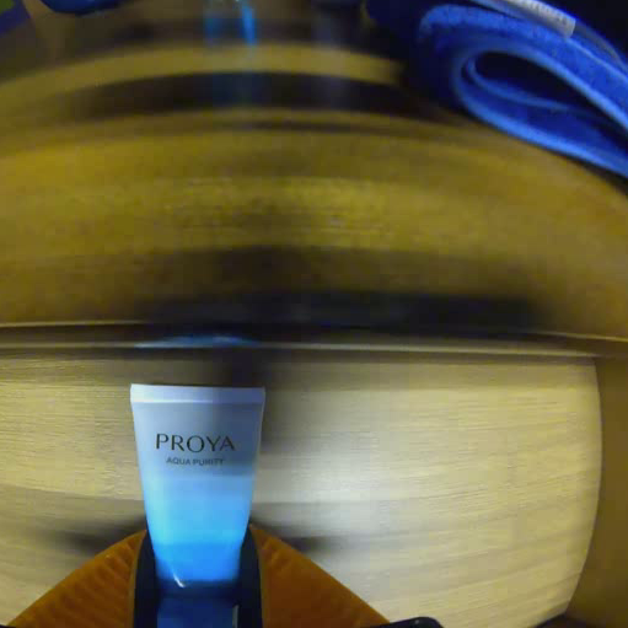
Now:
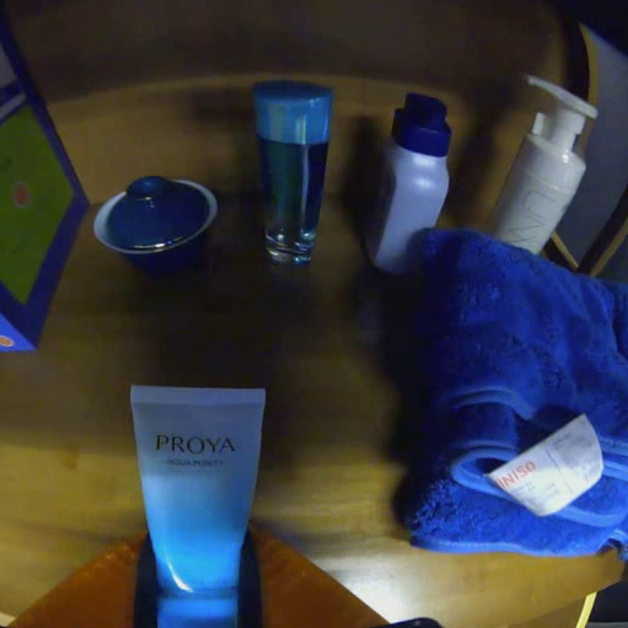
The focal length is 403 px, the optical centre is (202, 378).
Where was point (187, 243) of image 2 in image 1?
out of view
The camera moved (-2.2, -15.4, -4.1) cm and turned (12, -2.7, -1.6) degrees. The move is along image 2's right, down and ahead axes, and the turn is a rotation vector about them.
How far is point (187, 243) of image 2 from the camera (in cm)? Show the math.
Match in image 1: out of view, so can't triangulate
Depth ≈ 18.5 cm
